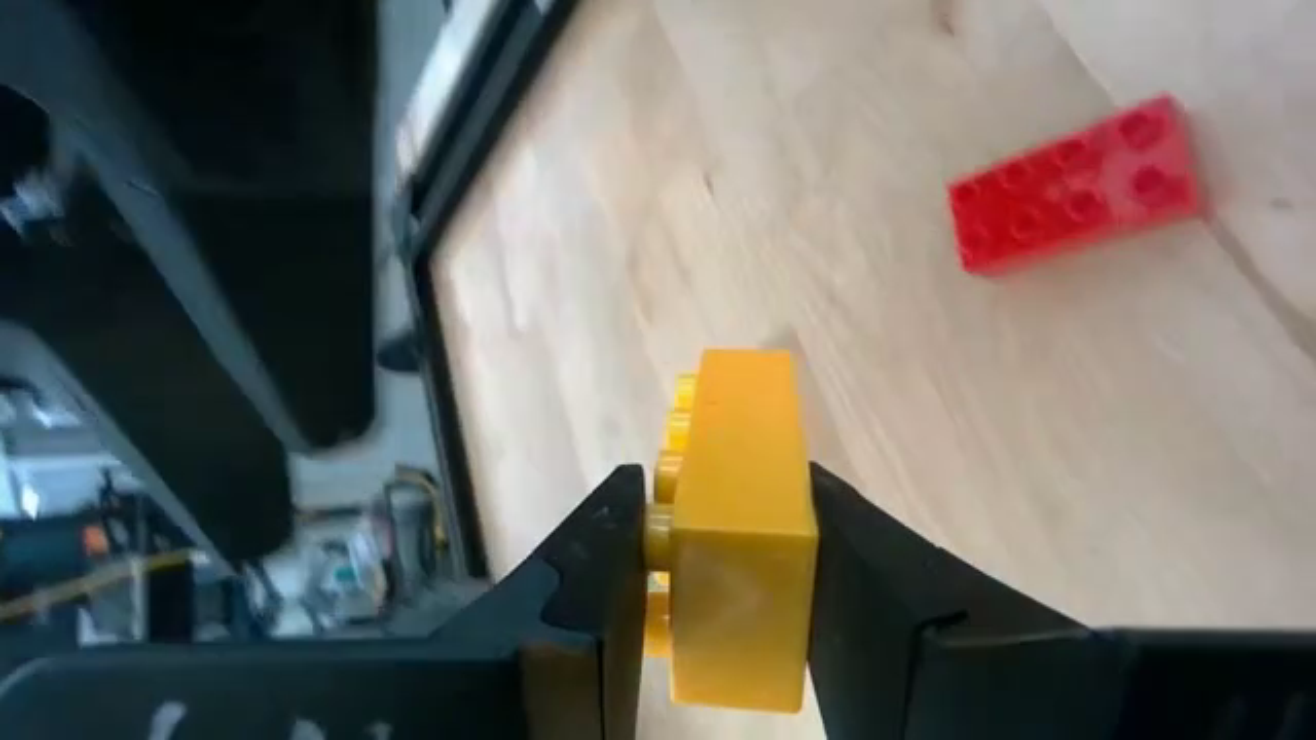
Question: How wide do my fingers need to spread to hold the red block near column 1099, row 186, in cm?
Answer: My estimate is 3.1 cm.

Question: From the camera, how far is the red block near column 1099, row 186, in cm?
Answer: Its depth is about 18.7 cm.

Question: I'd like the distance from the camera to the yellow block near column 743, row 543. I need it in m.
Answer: Depth: 0.083 m.

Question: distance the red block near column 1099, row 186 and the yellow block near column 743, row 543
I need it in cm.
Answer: It comes to 17.1 cm.

